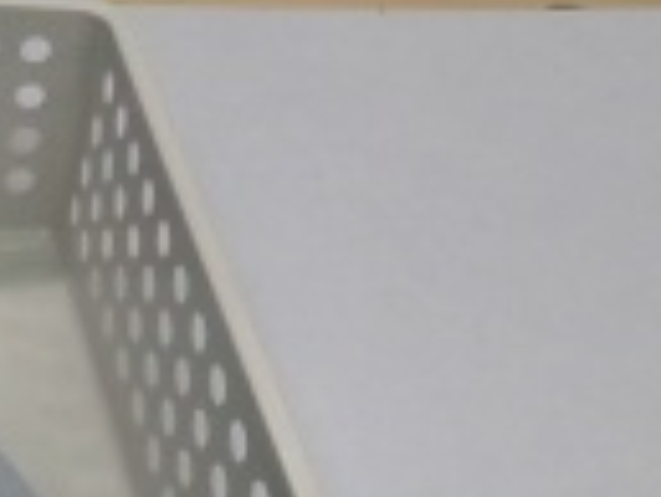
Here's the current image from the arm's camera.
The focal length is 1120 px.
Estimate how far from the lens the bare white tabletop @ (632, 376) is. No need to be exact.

39 cm

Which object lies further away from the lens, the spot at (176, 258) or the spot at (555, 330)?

the spot at (555, 330)

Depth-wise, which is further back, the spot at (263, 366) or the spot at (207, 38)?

the spot at (207, 38)

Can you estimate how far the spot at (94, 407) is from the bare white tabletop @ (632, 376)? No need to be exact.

19 cm

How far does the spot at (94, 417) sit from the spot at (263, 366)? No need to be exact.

10 cm

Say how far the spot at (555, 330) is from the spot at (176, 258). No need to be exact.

18 cm

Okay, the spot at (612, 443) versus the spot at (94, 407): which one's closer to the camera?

the spot at (94, 407)

